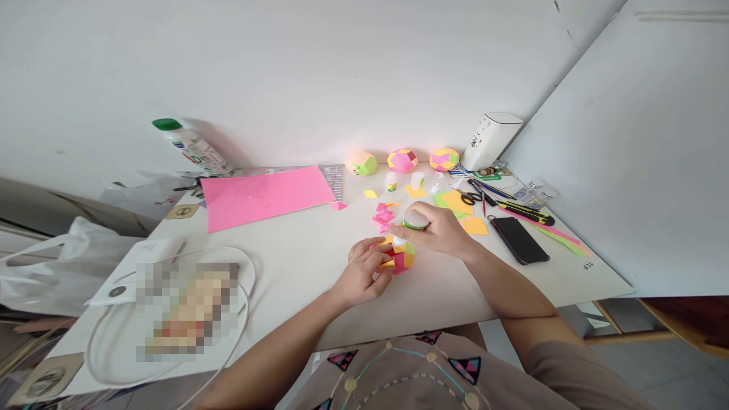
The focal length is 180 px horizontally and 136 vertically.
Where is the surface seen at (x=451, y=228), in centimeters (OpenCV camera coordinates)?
(10.9, 3.9, 21.4)

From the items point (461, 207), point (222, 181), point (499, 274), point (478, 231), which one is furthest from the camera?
point (222, 181)

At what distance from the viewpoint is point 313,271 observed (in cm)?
39.9

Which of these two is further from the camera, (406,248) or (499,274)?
(406,248)

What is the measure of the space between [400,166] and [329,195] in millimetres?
240

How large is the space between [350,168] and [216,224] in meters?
0.38

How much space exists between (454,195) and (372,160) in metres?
0.28

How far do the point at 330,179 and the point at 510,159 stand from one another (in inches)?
24.33

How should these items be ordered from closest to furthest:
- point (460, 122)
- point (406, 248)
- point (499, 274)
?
point (499, 274) → point (406, 248) → point (460, 122)

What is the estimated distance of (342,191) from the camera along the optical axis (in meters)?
0.56

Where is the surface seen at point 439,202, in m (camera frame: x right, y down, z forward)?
(0.211, -0.009, 0.486)

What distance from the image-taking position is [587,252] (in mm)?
342

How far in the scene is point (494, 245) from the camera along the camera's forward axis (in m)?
0.38

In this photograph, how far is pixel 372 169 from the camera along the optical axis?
0.56 meters

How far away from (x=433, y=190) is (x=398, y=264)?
323 mm

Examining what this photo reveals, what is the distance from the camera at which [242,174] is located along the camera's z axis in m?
0.65

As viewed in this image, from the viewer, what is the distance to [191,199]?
0.58 metres

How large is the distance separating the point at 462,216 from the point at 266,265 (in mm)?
479

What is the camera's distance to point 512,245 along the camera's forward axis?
36.5 cm

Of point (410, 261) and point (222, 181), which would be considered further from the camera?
point (222, 181)

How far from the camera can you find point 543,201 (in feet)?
1.41

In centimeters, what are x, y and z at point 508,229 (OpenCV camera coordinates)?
(35.5, 8.0, 39.6)

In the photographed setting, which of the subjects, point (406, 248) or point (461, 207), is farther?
point (461, 207)
